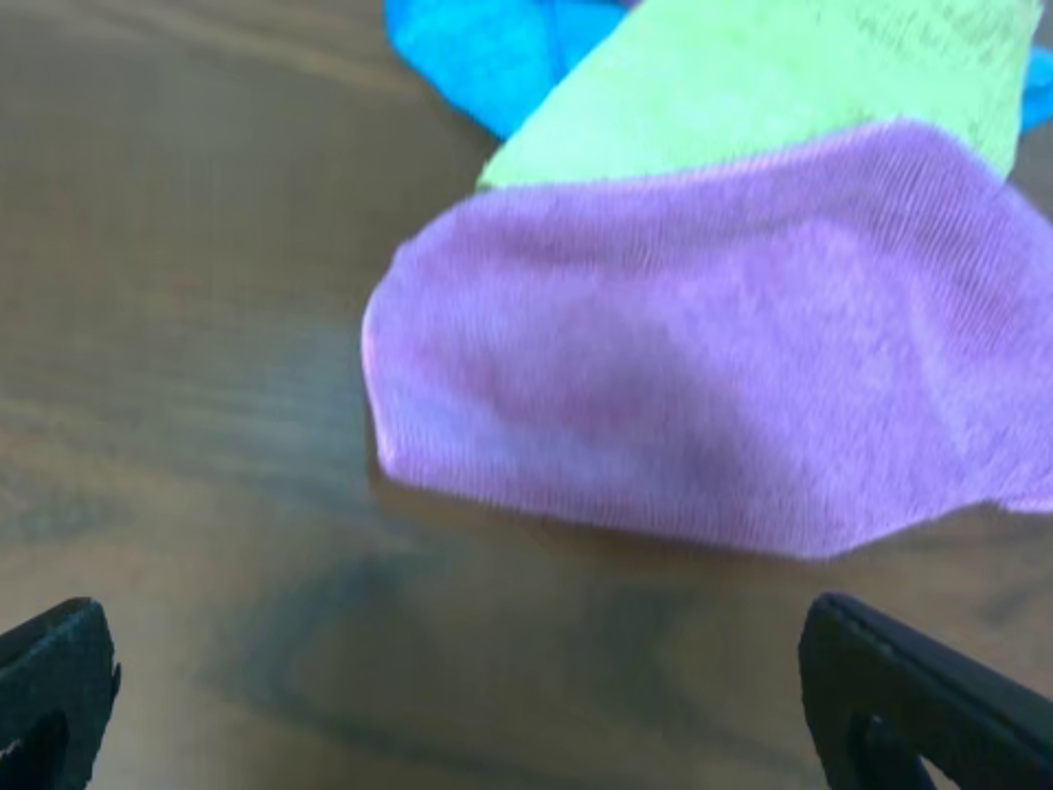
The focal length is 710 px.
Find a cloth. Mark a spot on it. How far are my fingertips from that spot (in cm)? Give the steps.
Where the fingertips would meet: pixel (444, 653), depth ≈ 9.5 cm
Cloth: pixel (782, 352), depth ≈ 20.5 cm
Ahead = object depth − fingertip depth = 20.5 − 9.5 = 11.0 cm
Right of the fingertips ≈ 9.7 cm
Down from the fingertips ≈ -4.6 cm
Distance = √(ahead² + right² + down²) = √(11.0² + 9.7² + (-4.6)²) = 15.4 cm
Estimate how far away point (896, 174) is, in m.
0.191
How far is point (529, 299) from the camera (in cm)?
20.8
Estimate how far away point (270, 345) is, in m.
0.213
